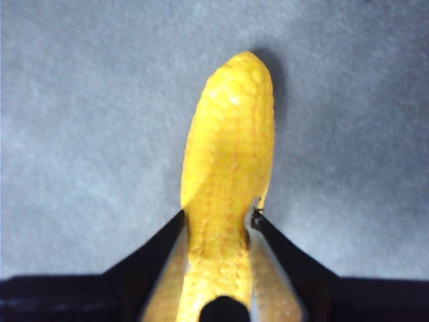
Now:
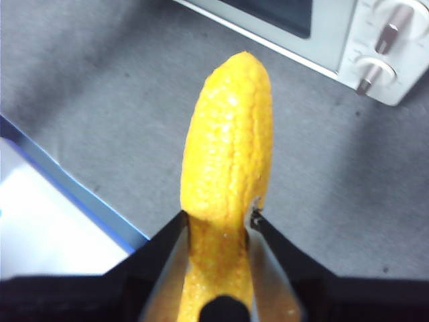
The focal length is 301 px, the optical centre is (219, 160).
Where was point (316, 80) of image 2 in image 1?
out of view
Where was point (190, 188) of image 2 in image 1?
moved
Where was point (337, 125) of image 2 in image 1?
[323, 31]
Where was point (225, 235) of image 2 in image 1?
moved
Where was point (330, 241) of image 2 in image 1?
hidden
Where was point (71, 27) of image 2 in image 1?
out of view
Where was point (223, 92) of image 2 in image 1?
moved
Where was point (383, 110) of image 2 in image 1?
out of view
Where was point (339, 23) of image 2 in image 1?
out of view
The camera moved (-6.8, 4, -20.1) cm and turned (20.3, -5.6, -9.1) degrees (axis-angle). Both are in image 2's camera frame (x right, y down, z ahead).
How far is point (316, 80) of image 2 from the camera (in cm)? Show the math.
Match in image 1: out of view, so can't triangulate
Depth ≈ 35.6 cm
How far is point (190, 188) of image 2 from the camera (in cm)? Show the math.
Match in image 1: it moved, so can't triangulate
Depth ≈ 12.0 cm
